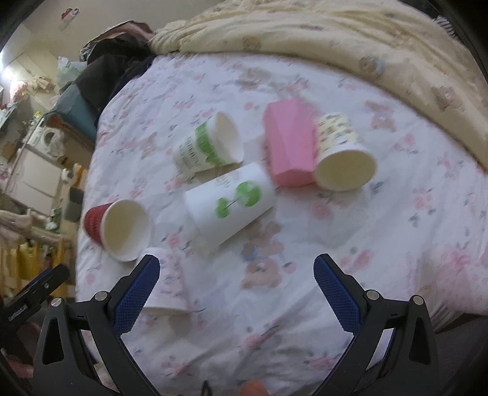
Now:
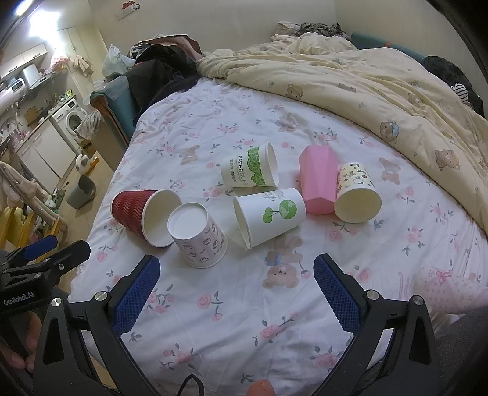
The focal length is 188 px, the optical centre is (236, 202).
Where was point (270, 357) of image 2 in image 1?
[262, 362]
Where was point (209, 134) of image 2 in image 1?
[165, 116]
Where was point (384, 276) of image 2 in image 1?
[388, 258]
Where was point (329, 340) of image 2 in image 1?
[323, 344]
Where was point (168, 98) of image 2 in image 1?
[124, 89]
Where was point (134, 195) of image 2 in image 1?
[95, 213]
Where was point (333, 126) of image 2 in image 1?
[302, 72]
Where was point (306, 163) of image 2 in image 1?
[270, 127]
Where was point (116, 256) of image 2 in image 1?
[102, 276]
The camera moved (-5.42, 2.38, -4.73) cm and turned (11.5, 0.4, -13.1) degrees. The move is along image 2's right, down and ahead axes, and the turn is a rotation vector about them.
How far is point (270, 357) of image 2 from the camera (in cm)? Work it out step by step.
In image 1: (262, 362)
Lens distortion: too large to triangulate
Depth ≈ 15.3 cm
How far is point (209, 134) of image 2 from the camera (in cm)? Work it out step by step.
In image 1: (165, 116)
Lens distortion: too large to triangulate
Depth ≈ 45.1 cm
